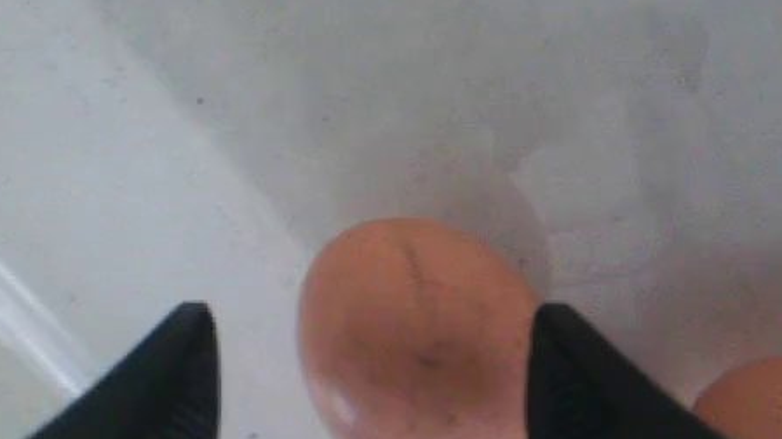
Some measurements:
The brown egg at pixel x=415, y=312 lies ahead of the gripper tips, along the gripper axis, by 2 cm.
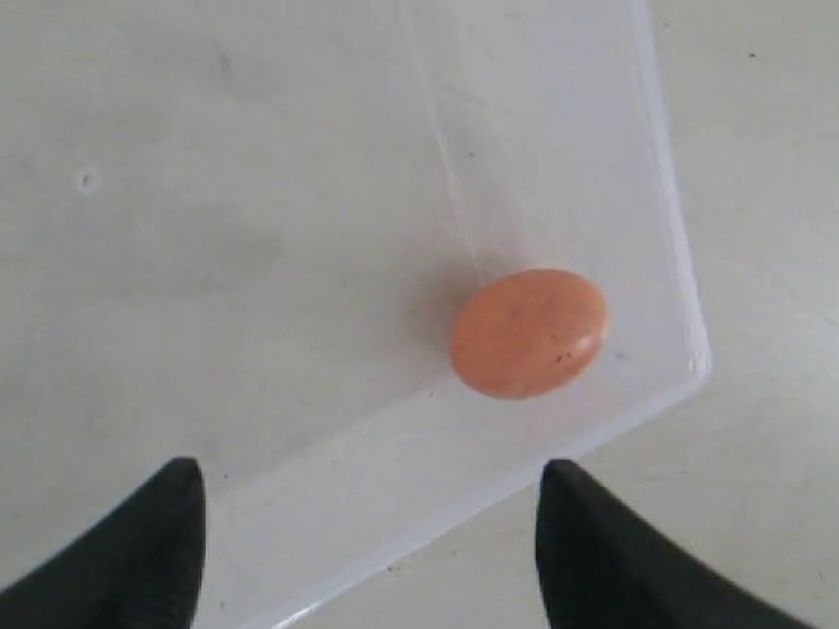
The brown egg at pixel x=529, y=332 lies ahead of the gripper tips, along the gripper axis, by 11 cm.
